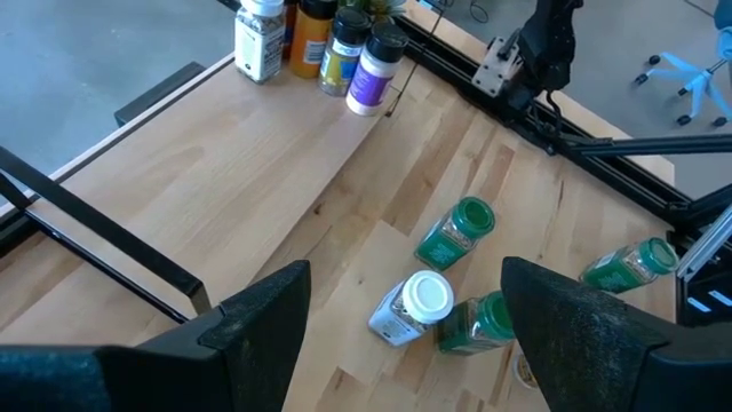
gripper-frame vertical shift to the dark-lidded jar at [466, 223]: Down: 8.8cm.
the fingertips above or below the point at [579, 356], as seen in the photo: Above.
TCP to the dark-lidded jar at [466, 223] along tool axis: 25.7cm.
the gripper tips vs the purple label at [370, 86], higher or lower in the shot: Lower.
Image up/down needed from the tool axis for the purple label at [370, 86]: Up.
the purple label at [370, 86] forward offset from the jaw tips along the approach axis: 38.0cm.
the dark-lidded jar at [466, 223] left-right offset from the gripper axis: Right: 8.9cm.
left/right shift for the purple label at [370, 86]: Left: 0.9cm.
